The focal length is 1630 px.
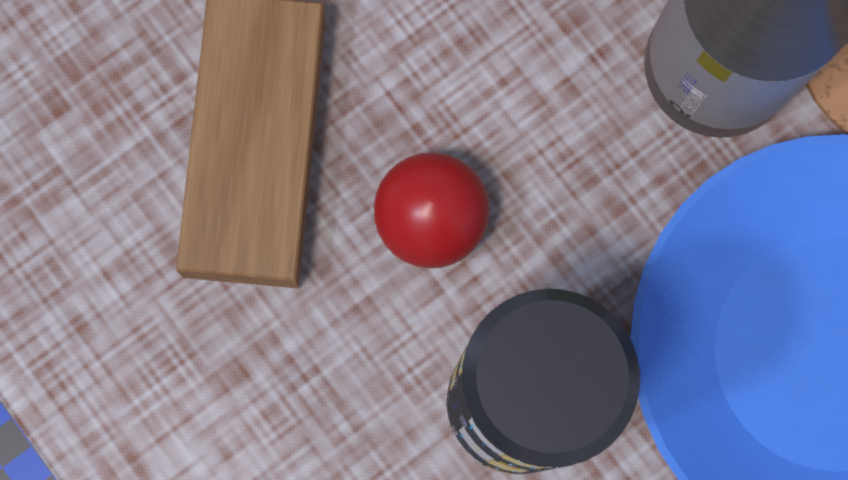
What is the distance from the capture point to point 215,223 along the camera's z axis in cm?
59.5

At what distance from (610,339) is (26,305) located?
9.59 inches

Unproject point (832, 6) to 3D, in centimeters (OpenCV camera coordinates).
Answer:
(12.9, -7.4, 51.3)

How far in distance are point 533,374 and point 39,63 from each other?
0.258m

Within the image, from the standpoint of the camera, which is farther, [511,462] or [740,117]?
[740,117]

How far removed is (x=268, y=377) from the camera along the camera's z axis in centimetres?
60.9

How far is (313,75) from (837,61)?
0.666ft

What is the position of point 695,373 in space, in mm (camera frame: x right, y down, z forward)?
(101, 50, 605)

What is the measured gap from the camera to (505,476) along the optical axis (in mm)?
606

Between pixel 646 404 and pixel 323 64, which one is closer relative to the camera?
pixel 646 404

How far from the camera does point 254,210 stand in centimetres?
59.6

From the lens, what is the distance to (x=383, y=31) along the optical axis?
0.632 metres

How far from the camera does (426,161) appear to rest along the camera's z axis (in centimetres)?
58.7

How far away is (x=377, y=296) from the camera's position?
615mm

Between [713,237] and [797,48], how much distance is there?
0.105 metres

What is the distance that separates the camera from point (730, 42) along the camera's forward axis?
0.528 meters

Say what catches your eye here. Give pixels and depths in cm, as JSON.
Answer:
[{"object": "ball", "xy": [431, 210], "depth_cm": 57.8}, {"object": "block", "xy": [252, 142], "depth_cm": 60.0}]

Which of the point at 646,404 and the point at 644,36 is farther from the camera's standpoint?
the point at 644,36
